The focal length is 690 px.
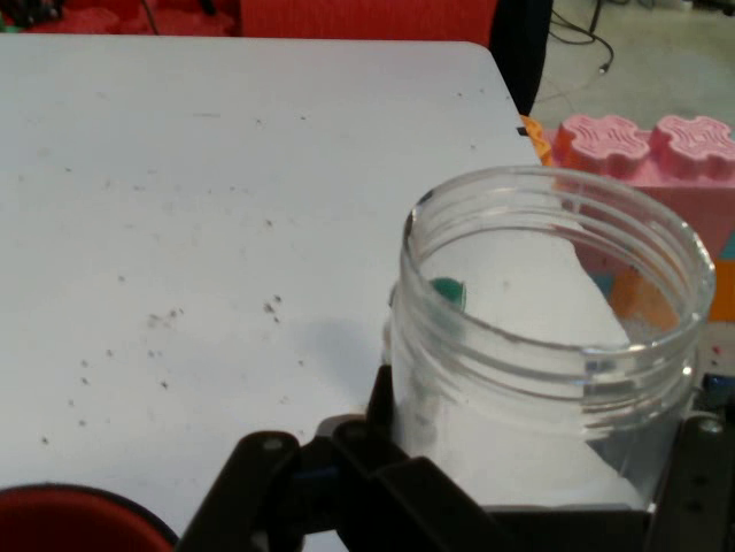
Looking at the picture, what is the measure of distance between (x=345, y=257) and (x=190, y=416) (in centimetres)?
16.7

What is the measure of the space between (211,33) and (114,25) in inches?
4.91

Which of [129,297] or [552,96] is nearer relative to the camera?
[129,297]

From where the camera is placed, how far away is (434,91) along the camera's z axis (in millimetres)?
694

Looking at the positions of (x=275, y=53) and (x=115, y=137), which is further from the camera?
(x=275, y=53)

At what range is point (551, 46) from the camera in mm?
2002

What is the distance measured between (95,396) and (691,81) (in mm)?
1915

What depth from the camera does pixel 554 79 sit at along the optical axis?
185.5cm

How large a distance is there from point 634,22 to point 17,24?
186.7cm

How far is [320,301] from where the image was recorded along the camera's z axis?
47.0cm

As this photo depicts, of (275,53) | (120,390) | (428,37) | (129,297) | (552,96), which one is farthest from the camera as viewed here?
(552,96)

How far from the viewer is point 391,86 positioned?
27.38 inches

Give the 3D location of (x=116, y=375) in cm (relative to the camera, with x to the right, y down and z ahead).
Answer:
(-14.9, 5.9, 41.6)

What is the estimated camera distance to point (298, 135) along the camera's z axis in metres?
0.621

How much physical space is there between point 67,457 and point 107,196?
23.3cm

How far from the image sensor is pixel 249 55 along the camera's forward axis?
2.389 feet

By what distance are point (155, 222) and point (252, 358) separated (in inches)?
6.08

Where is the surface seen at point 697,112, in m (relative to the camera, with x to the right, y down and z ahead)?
(0.838, -0.417, 1.779)

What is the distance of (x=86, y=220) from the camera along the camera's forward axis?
519 mm

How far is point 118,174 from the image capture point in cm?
56.3

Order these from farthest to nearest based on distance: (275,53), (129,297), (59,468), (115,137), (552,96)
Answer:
(552,96) > (275,53) > (115,137) > (129,297) > (59,468)

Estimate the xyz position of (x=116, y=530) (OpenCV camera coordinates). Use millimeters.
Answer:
(-105, 107, 294)

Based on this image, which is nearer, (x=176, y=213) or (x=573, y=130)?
(x=176, y=213)
